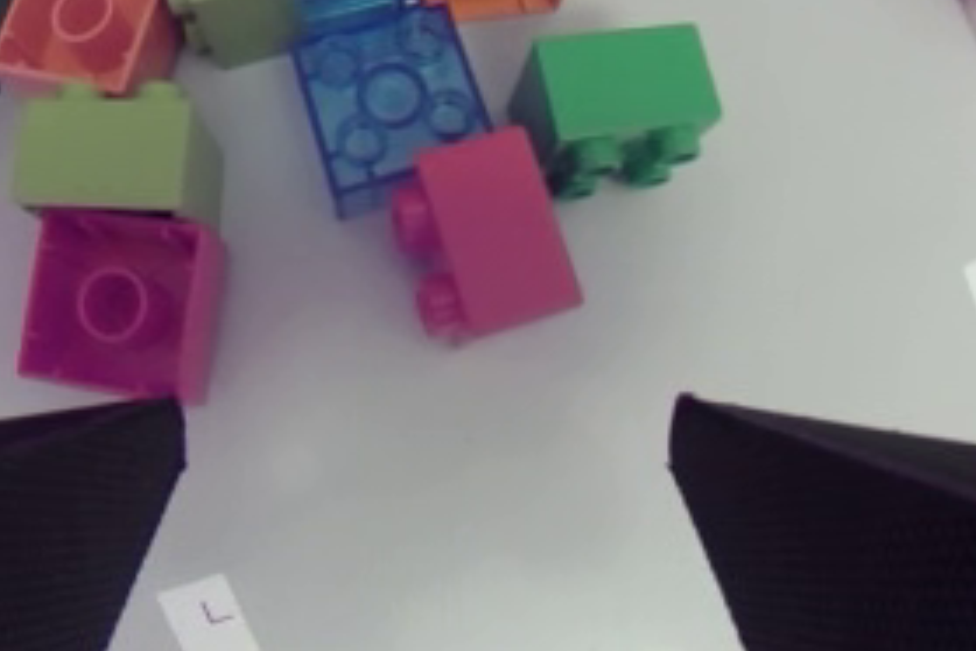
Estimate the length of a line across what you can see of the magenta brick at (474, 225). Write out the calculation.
Real size: about 3.1 cm
Endpoints: (447, 143), (508, 326)
Apparent size = sqrt((508 - 447)^2 + (326 - 143)^2) = 193 px
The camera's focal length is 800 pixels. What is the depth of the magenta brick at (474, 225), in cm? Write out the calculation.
Depth = focal length * real size / apparent size = 800 * 3.1 / 193 = 12.8 cm
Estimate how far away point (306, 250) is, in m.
0.15
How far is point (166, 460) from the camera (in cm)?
10.0
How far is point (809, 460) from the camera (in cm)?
7.1
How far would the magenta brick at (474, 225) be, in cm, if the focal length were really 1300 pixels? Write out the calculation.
Depth = focal length * real size / apparent size = 1300 * 3.1 / 193 = 20.9 cm
